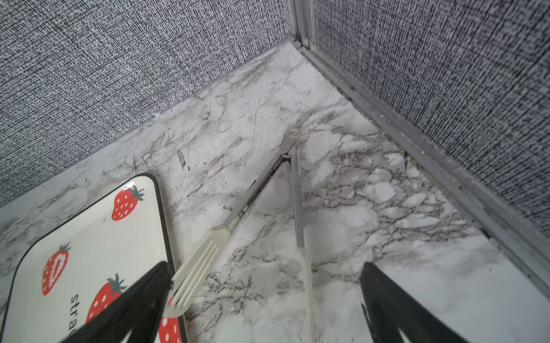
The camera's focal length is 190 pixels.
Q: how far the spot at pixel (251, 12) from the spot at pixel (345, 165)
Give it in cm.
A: 36.2
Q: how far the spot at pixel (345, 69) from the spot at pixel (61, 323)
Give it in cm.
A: 60.9
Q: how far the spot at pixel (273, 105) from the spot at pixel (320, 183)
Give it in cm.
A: 16.4
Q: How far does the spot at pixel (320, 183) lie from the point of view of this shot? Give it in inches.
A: 10.0
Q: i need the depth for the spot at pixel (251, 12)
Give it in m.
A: 0.403
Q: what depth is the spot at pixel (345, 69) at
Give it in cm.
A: 40.4
